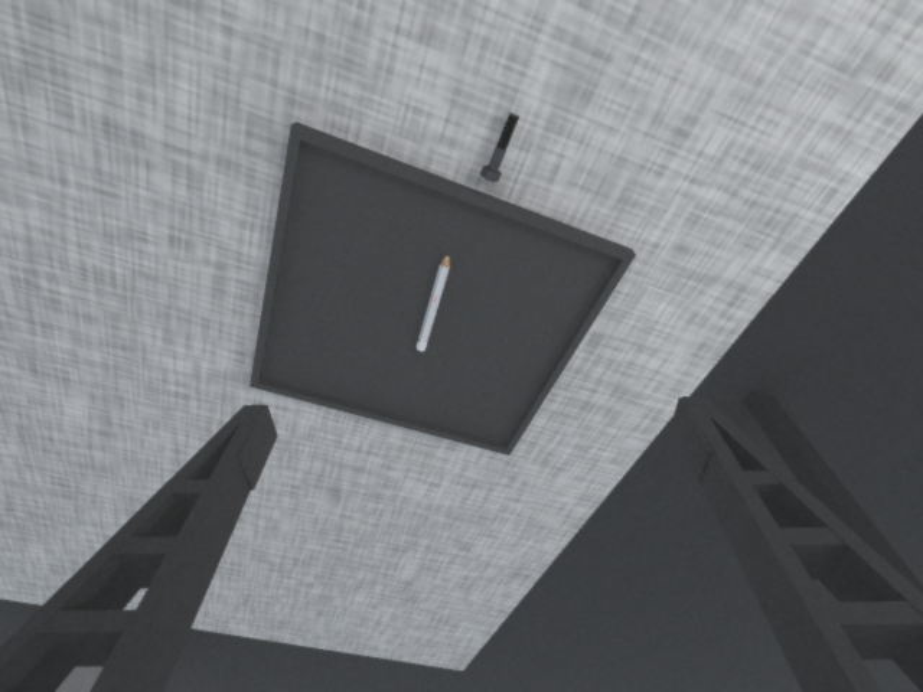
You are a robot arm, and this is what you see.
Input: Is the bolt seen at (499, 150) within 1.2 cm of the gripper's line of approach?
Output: No.
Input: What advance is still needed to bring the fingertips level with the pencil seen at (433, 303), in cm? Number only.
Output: 27
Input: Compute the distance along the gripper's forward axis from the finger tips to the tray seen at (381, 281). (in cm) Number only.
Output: 28
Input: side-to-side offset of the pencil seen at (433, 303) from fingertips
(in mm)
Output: 26 left
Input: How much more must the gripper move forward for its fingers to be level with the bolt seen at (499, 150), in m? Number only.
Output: 0.27
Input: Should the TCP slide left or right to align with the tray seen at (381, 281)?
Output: left
